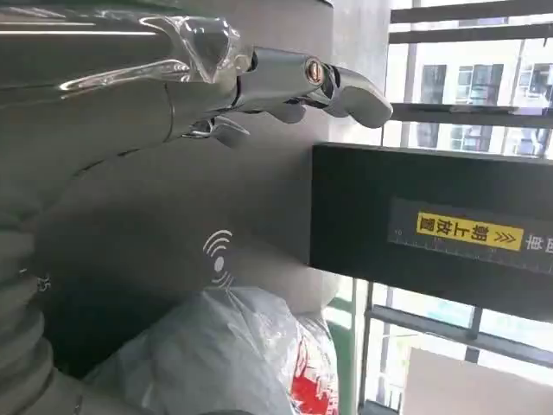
[INFO] point (x=198, y=265) to point (x=333, y=236) straight line (cm): 18
[INFO] camera-to-point (x=274, y=191) distance (cm): 34
[INFO] Euclidean point (x=269, y=41)–point (x=274, y=191) (cm): 13
[INFO] point (x=333, y=236) range from camera (cm): 40
[INFO] point (x=174, y=150) distance to camera (cm): 23
[INFO] camera-to-point (x=198, y=265) distance (cm): 27
[INFO] point (x=405, y=325) compared to point (x=269, y=41), nearer: point (x=269, y=41)
